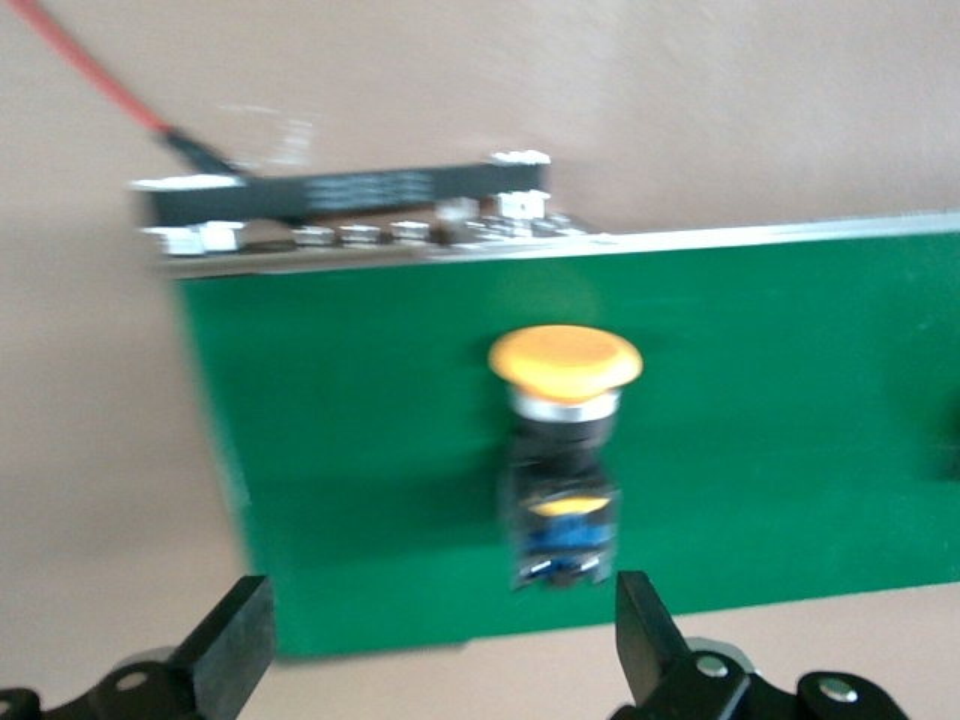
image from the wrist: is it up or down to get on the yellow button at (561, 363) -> up
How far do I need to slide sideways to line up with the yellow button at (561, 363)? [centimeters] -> 3.3 centimetres right
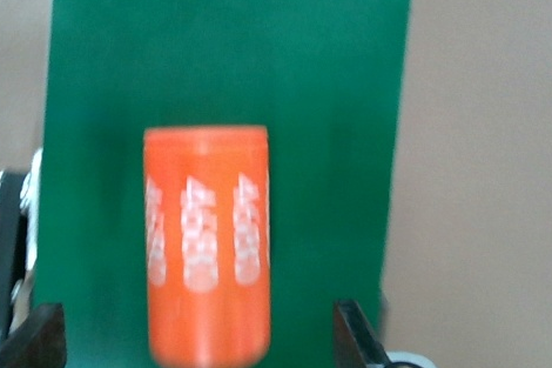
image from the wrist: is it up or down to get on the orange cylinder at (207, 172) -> up
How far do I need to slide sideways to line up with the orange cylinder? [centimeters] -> 0.3 centimetres right
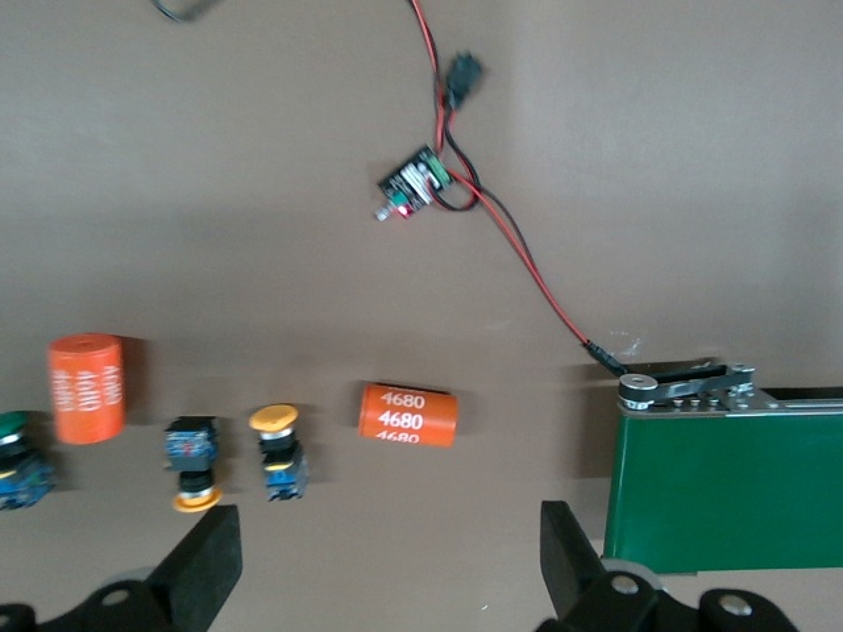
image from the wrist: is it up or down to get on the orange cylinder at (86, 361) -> up
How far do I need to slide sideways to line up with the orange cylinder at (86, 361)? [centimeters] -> 25.7 centimetres left
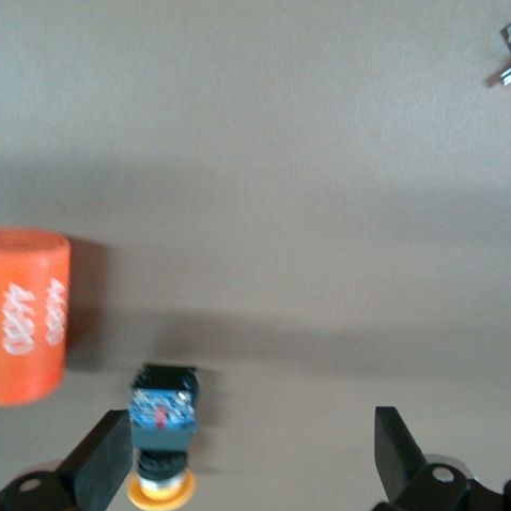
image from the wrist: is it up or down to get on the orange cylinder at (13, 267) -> up
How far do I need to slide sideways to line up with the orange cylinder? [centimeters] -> 11.5 centimetres left
